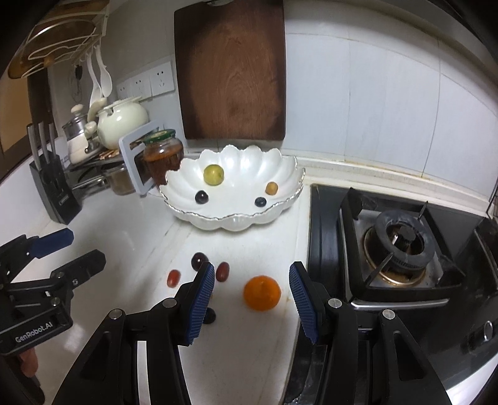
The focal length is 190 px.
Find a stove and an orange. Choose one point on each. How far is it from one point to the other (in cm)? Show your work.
Stove: at (398, 243), depth ≈ 22.5 cm
Orange: at (262, 293), depth ≈ 20.5 cm
Offset across the image ≈ 21.4 cm
Depth offset = 22.5 - 20.5 = 2.0 cm
Straight-line distance = √(offset across the image² + depth offset²) = √(21.4² + 2.0²) = 21.5 cm
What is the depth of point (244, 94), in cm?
36.6
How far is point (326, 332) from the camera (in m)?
0.06
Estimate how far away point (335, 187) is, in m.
0.41
